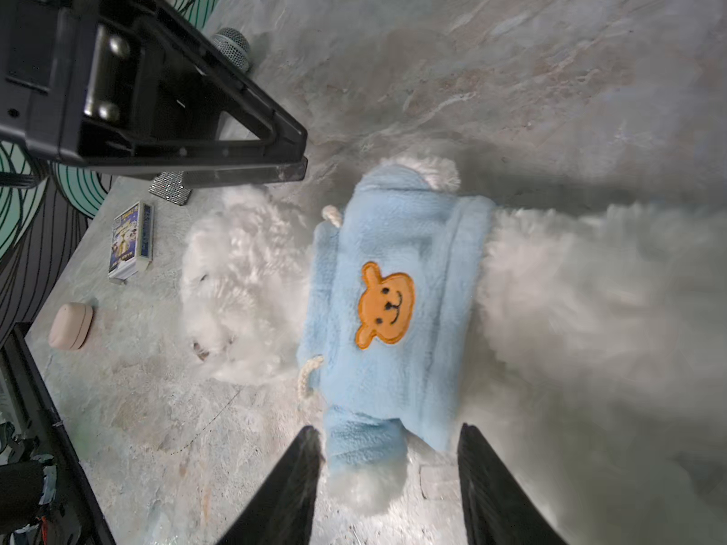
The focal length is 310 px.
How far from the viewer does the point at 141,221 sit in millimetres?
437

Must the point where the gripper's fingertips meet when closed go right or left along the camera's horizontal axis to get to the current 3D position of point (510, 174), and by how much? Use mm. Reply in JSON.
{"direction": "right", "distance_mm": 108}

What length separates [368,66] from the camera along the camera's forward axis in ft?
1.096

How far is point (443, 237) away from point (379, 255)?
33 mm

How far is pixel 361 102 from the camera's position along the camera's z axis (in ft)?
1.067

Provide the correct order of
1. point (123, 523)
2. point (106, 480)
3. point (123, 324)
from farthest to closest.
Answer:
point (123, 324), point (106, 480), point (123, 523)

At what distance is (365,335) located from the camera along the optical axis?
15.3 cm

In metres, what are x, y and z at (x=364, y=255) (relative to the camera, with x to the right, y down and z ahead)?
(0.001, -0.008, 0.158)

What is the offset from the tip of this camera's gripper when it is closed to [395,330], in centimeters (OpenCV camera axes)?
(1.0, -2.3, 5.2)

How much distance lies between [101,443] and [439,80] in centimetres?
51.8

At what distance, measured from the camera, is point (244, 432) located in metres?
0.283

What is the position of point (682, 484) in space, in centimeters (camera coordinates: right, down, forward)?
(16.2, 10.1, 14.4)

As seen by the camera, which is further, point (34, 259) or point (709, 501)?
point (34, 259)

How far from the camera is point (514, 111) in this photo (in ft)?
0.789

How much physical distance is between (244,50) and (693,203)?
0.496 meters

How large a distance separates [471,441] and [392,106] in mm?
298

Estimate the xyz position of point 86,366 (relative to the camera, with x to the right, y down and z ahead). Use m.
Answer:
(-0.360, 0.115, 0.432)

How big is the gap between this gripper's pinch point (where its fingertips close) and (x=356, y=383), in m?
0.059

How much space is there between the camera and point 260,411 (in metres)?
0.281

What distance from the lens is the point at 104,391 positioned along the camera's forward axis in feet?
1.308

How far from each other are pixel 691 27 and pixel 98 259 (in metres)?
0.713

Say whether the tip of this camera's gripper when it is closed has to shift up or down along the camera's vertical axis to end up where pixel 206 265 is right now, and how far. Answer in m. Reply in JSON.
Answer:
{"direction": "up", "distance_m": 0.053}

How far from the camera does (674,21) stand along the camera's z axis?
7.89 inches

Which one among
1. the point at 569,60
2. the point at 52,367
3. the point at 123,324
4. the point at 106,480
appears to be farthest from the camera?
the point at 52,367

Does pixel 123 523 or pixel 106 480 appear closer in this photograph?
pixel 123 523

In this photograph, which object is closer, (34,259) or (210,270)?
(210,270)

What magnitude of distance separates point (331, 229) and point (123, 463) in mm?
362
